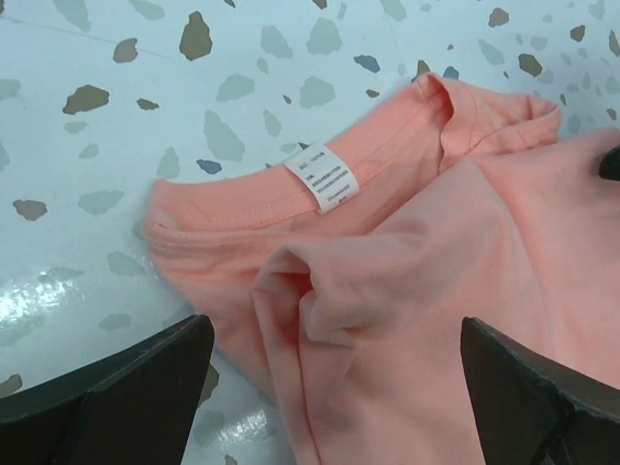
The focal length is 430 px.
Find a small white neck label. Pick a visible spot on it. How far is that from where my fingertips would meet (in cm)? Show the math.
Where the fingertips would meet: pixel (335, 327), depth ≈ 14.8 cm
Small white neck label: pixel (323, 173), depth ≈ 21.3 cm
Ahead = object depth − fingertip depth = 21.3 − 14.8 = 6.5 cm
Right of the fingertips ≈ -0.9 cm
Down from the fingertips ≈ -6.6 cm
Distance = √(ahead² + right² + down²) = √(6.5² + (-0.9)² + (-6.6)²) = 9.3 cm
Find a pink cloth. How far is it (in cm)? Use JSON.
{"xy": [479, 217], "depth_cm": 18.5}
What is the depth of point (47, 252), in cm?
17.3
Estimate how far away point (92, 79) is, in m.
0.185
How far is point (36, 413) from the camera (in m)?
0.069
